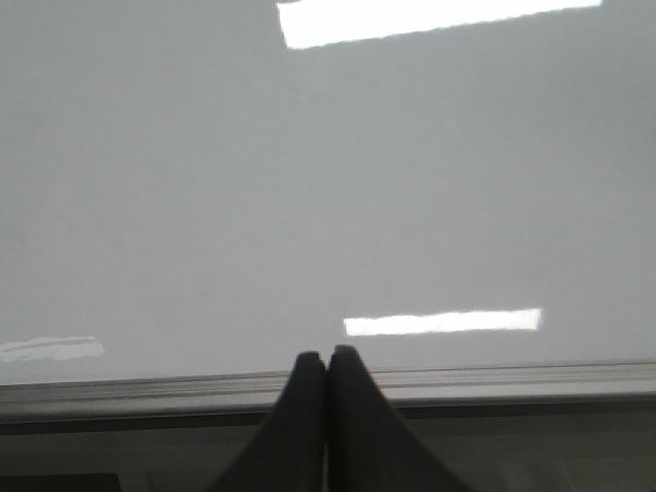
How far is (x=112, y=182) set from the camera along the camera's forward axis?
0.36 meters

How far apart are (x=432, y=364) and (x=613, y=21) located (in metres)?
0.22

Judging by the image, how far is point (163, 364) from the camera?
0.33 m

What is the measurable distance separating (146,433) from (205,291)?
0.09 meters

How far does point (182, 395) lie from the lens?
324 mm

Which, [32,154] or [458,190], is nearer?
[458,190]

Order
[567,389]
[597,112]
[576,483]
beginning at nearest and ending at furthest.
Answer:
[567,389] → [597,112] → [576,483]

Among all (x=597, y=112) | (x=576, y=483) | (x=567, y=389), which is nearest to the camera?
(x=567, y=389)

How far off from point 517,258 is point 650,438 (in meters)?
0.14

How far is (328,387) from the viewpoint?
3.82 inches

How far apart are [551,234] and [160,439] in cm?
25.8

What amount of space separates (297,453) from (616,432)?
12.72 inches

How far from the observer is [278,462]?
0.07 m

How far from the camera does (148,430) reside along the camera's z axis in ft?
1.10

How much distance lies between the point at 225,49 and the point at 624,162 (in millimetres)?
247

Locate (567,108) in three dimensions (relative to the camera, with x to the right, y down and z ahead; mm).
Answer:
(136, -78, 322)

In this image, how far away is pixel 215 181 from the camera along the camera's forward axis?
0.35m

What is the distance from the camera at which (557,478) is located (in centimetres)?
36.6

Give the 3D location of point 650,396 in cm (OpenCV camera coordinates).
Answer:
(16.4, 7.6, 29.1)

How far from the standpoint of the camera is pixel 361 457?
2.99 inches

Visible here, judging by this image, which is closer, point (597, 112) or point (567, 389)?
point (567, 389)

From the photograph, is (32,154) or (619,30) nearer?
(619,30)

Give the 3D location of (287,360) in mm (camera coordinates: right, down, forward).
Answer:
(-23, 65, 322)
